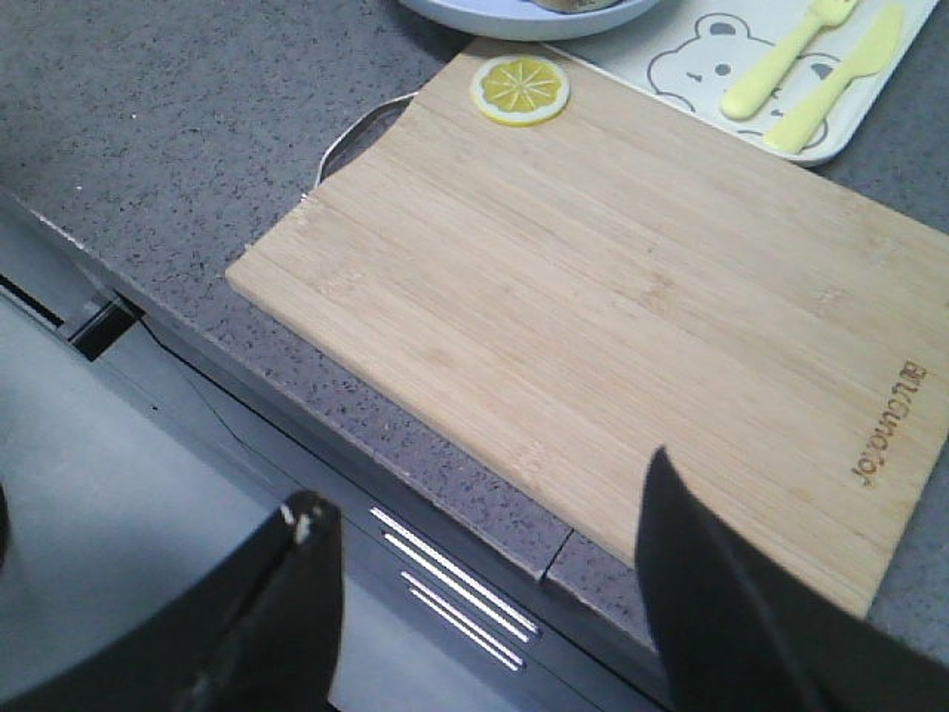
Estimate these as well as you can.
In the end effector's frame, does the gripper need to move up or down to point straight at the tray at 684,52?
It's up.
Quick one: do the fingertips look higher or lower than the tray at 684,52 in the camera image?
In the camera image, the fingertips appear lower than the tray at 684,52.
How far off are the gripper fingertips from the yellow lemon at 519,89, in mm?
I'd put it at 365 millimetres.
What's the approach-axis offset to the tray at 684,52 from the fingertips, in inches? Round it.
About 16 inches.
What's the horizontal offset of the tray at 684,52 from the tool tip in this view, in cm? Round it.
Best guess: 13 centimetres right.
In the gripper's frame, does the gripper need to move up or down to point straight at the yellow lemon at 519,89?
Move up.
